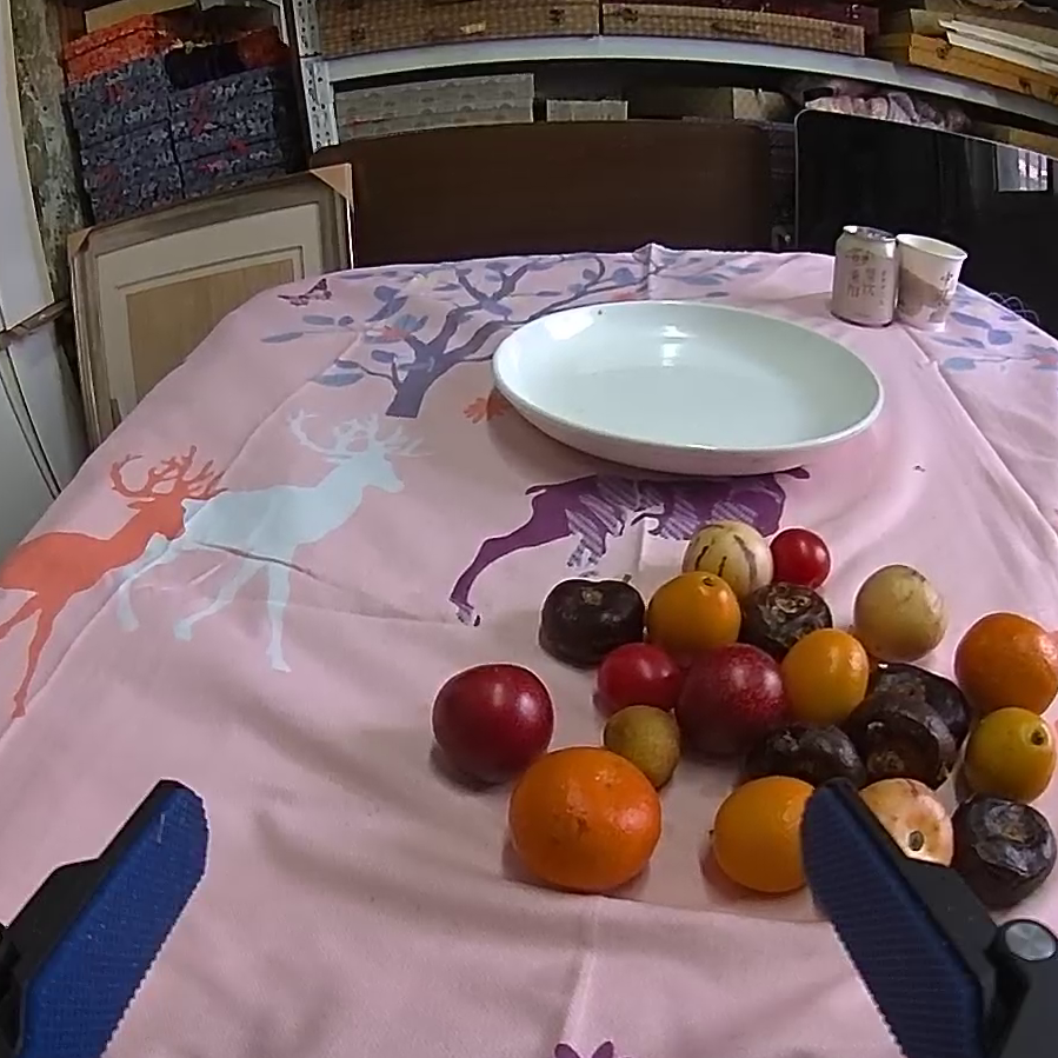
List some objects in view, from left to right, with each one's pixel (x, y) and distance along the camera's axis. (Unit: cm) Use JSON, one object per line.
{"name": "brown wooden chair", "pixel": [438, 195], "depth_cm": 124.9}
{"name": "orange fruit", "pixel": [581, 819], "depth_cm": 19.5}
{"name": "dark brown water chestnut", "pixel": [583, 621], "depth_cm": 28.2}
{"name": "red cherry tomato", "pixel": [639, 673], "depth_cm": 25.4}
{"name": "white oval plate", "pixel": [676, 387], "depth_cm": 47.8}
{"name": "orange fruit", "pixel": [694, 612], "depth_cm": 26.7}
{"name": "pale yellow round fruit", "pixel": [733, 551], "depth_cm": 29.6}
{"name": "orange fruit", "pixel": [756, 840], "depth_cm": 19.2}
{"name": "dark brown water chestnut", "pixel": [776, 616], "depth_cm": 27.6}
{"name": "red cherry tomato", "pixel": [800, 556], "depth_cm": 30.4}
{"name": "orange fruit", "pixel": [825, 674], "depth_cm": 23.5}
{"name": "beverage can", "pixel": [865, 273], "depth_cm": 56.8}
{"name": "pale yellow round fruit", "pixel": [899, 616], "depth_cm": 25.8}
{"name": "white paper cup", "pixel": [930, 268], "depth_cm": 54.6}
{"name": "dark brown water chestnut", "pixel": [1006, 849], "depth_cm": 17.4}
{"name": "orange fruit", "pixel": [1011, 753], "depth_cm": 19.7}

